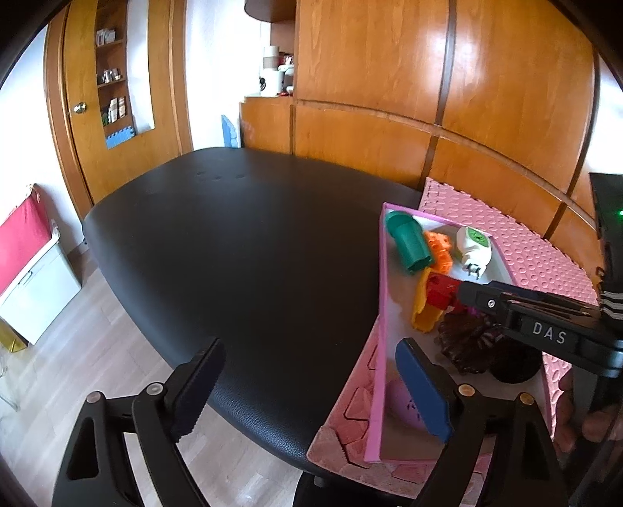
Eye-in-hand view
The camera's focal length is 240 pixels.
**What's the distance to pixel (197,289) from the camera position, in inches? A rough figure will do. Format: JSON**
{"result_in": 11}

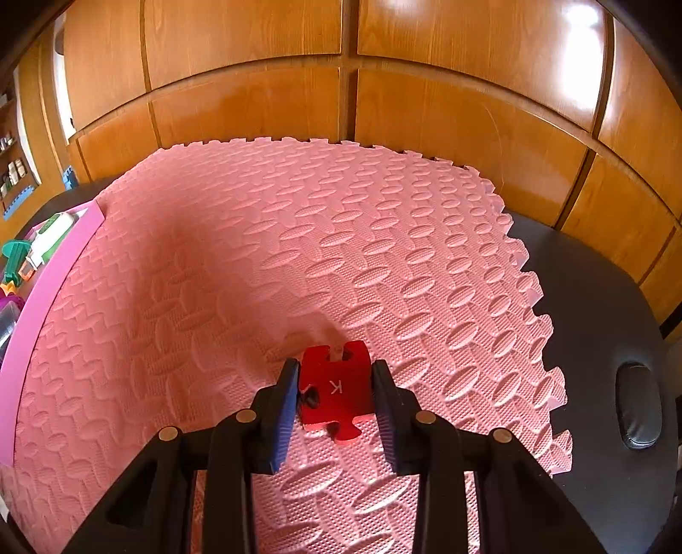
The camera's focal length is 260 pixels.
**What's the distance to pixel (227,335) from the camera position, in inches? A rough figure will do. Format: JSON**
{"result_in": 6}

